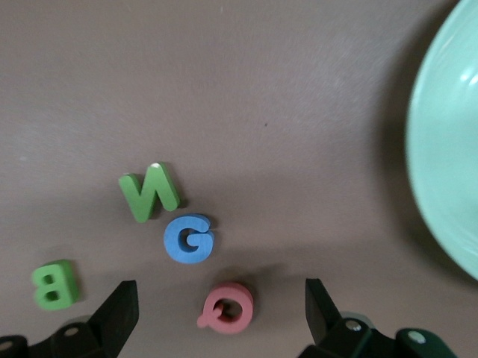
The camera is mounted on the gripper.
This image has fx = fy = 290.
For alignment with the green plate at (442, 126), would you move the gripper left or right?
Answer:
right
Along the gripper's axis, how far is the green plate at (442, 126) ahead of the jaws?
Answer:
roughly 1 cm
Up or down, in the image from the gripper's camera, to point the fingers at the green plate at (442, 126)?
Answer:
up
